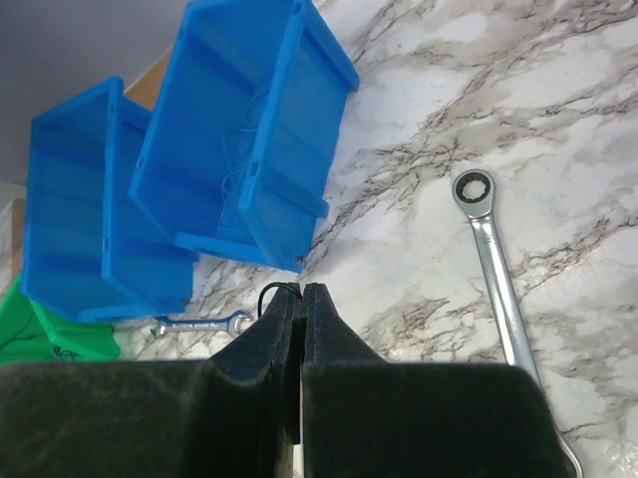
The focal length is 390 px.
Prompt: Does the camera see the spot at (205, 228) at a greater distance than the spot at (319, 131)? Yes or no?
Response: yes

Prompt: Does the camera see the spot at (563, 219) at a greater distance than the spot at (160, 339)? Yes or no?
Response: no

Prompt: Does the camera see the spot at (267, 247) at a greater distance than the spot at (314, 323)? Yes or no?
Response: yes

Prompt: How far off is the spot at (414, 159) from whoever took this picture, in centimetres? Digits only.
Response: 35.1

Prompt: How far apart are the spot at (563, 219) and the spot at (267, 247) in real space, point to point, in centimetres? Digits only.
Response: 22.3

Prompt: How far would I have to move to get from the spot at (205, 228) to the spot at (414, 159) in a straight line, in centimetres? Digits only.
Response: 23.4

